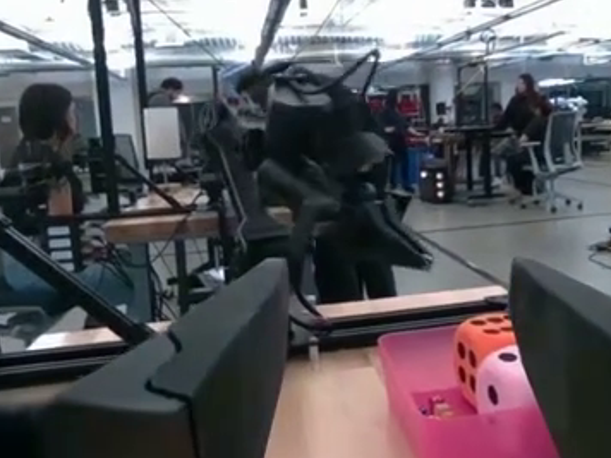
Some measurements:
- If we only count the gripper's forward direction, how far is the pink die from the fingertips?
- 0.278 meters
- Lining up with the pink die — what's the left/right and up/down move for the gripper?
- Right 0.113 meters and down 0.265 meters
